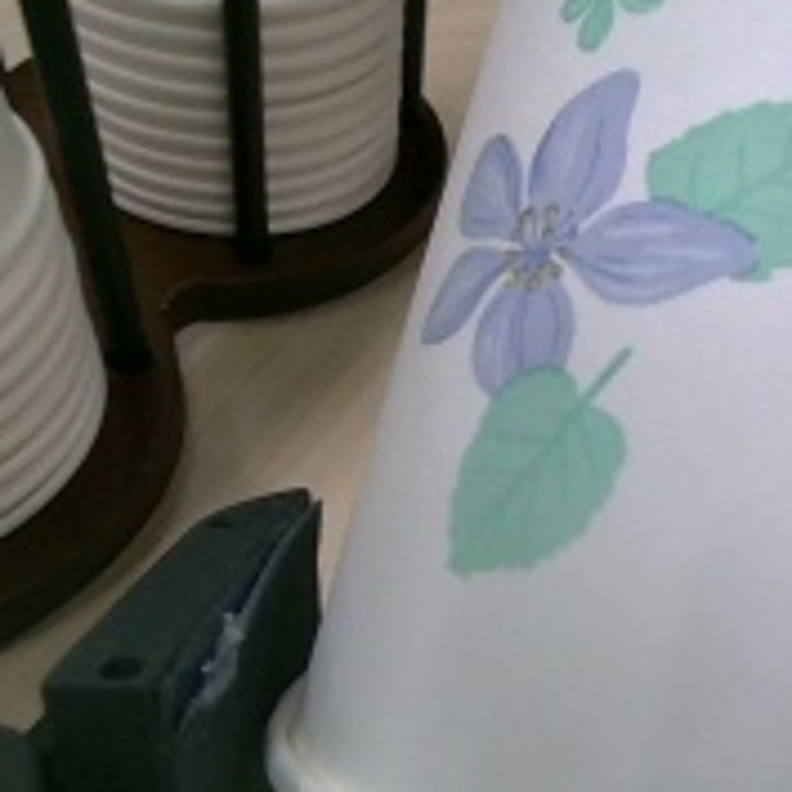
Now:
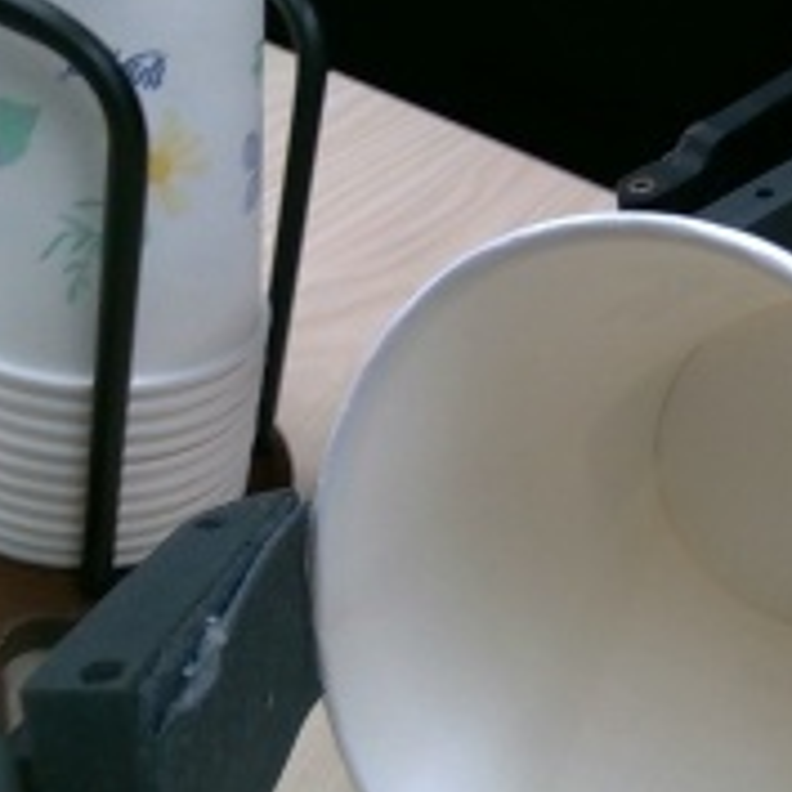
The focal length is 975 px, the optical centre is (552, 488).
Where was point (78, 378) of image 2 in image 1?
out of view
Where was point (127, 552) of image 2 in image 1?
[280, 216]
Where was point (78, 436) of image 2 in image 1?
[213, 73]
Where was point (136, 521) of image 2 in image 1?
[286, 179]
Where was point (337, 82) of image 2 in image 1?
out of view
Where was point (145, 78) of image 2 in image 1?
out of view
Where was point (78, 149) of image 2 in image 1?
out of view
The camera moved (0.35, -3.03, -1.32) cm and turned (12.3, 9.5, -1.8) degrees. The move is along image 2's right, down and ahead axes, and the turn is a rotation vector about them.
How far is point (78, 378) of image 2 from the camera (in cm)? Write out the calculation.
Match in image 1: out of view, so can't triangulate
Depth by eye ≈ 18.5 cm
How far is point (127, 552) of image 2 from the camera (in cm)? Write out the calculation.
Match in image 1: (280, 216)
Lens distortion: small
Corrected for the turn = (280, 216) rotated by (-12.3, -9.5, 1.8) degrees = (115, 412)
Disparity in y = 412 − 552 = -140 px
Pixels from centre = 412 − 488 = -76 px
Depth = (focal length × move down − pixels from centre × move ahead) / disparity = (975 × (-3.03) − (-76) × (-1.32)) / (-140) = (-2954.25 − 100.32) / (-140) = -3054.57 / (-140) = 21.8 cm
